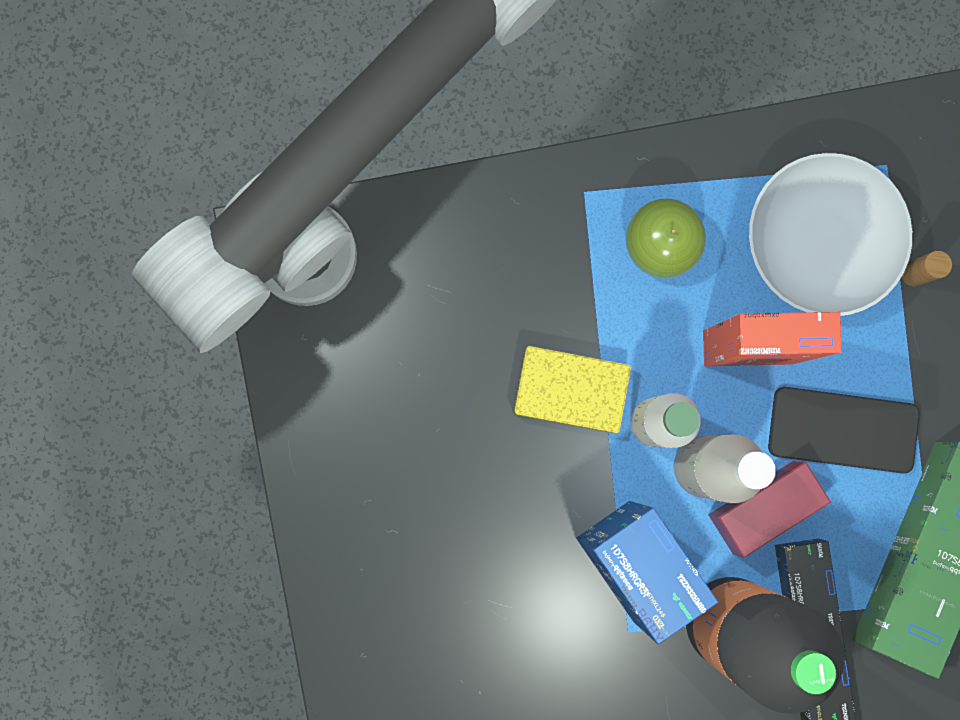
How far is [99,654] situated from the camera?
1.971 m

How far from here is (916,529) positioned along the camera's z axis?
1.330 meters

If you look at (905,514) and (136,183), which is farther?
(136,183)

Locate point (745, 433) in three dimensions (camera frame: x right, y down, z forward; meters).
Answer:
(0.260, 0.072, 1.380)

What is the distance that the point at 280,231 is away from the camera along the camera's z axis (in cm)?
113.3

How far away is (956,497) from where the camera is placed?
1316 mm

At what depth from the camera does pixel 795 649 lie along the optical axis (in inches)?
42.72

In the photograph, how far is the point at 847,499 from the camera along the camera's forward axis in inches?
54.27

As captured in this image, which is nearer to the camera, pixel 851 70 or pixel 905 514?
pixel 905 514

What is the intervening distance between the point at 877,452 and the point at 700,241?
27.3cm

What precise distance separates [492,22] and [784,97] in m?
0.968

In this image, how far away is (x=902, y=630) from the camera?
1.307 meters

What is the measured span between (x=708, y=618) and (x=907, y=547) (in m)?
0.216

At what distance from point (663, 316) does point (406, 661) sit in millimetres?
418

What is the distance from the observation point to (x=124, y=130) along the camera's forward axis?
201.8 cm

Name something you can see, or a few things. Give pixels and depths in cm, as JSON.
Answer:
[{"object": "box", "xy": [647, 570], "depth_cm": 121.0}]

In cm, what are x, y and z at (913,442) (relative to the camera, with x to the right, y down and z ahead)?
(42.3, 8.0, 137.6)

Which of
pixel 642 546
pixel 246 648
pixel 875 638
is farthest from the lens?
pixel 246 648
